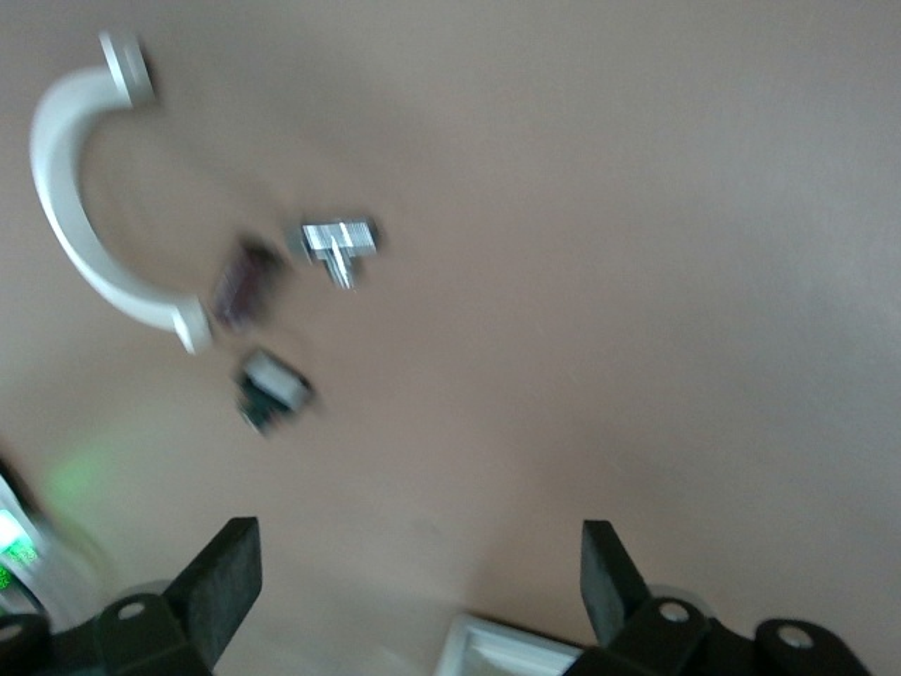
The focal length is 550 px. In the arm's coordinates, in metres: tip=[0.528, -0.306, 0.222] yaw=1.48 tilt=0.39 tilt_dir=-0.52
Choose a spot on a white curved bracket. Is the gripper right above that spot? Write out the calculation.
White curved bracket: pixel (86, 95)
Going straight down, the gripper lands at: (495, 292)
Offset right in the picture ≈ -0.255 m
Offset up in the picture ≈ 0.127 m
Picture right, in the arm's axes = (cos(yaw), sin(yaw)) = (cos(1.48), sin(1.48)) = (0.091, 0.996)
Picture up, in the arm's axes = (-sin(yaw), cos(yaw)) = (-0.996, 0.091)
Move = offset right × picture right + offset up × picture up = -0.255 × (0.091, 0.996) + 0.127 × (-0.996, 0.091) = (-0.150, -0.242) m
Target = tip + move = (0.528, -0.306) + (-0.150, -0.242) = (0.378, -0.548) m
Distance to move = √((-0.150)² + (-0.242)²) = 0.285 m
Lined up (within 0.02 m)? 0.285 ≥ 0.02, so no
